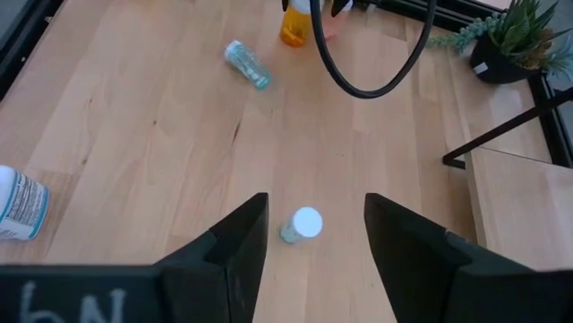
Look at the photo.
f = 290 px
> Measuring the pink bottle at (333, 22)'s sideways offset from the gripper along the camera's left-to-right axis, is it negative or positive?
positive
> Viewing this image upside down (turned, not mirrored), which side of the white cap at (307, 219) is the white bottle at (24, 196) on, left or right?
right
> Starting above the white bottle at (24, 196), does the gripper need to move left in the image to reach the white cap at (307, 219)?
no
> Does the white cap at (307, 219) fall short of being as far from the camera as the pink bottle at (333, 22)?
yes
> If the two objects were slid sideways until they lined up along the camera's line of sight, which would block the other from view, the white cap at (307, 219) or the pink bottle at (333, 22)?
the white cap
